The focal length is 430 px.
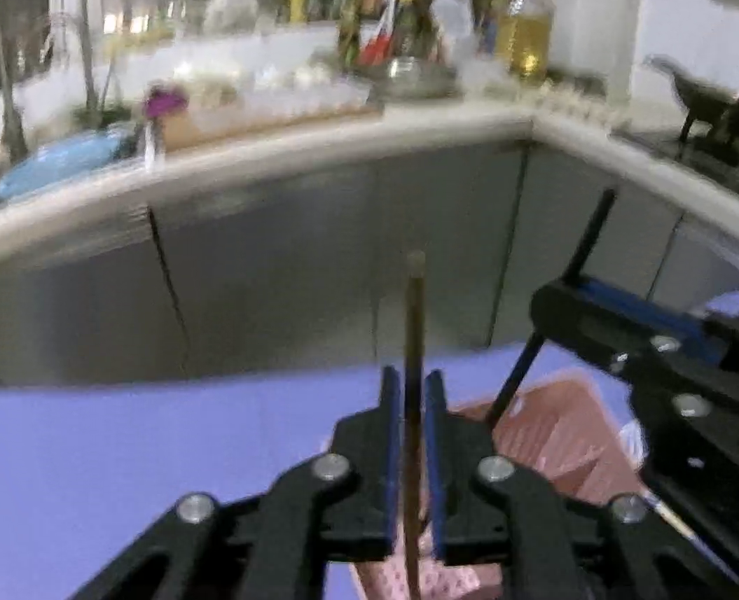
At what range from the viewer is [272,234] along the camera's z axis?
26.13 inches

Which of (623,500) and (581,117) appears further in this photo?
(581,117)

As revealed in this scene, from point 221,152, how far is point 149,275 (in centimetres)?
21.0

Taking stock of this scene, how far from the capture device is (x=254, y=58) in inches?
36.68

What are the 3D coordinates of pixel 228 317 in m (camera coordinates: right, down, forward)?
(-0.237, 0.030, 0.702)

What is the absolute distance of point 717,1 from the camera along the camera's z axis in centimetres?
63.1

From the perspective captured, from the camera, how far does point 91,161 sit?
1.855 ft

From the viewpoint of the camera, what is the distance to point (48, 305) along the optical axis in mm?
515

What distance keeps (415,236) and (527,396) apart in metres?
0.616

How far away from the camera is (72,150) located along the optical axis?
63.2 centimetres

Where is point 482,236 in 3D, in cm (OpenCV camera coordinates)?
(25.0, -14.0, 92.9)

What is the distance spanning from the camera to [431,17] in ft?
3.023

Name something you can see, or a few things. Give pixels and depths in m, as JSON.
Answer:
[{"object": "dark wok", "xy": [729, 115], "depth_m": 0.529}]

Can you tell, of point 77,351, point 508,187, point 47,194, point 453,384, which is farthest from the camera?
point 508,187

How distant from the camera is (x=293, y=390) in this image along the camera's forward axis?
38.0 centimetres

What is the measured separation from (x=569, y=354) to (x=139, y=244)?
0.573 meters

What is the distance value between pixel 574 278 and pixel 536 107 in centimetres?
89.7

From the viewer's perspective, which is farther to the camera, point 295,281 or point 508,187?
point 508,187
